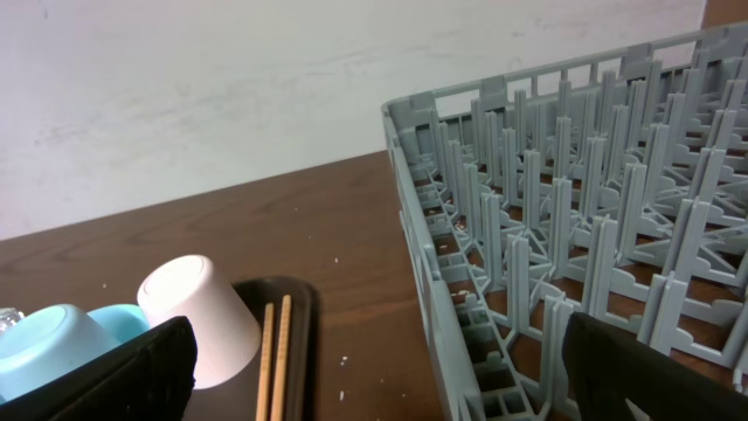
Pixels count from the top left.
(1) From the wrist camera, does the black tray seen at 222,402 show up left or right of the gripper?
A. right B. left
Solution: B
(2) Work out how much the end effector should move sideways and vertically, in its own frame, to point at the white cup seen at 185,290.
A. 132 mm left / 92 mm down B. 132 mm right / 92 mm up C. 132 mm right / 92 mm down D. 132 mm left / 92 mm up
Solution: A
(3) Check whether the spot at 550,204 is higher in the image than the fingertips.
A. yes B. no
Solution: A
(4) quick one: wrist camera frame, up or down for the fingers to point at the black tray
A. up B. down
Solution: B
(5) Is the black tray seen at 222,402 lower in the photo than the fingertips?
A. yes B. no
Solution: A
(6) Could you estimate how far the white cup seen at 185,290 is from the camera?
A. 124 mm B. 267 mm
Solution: B
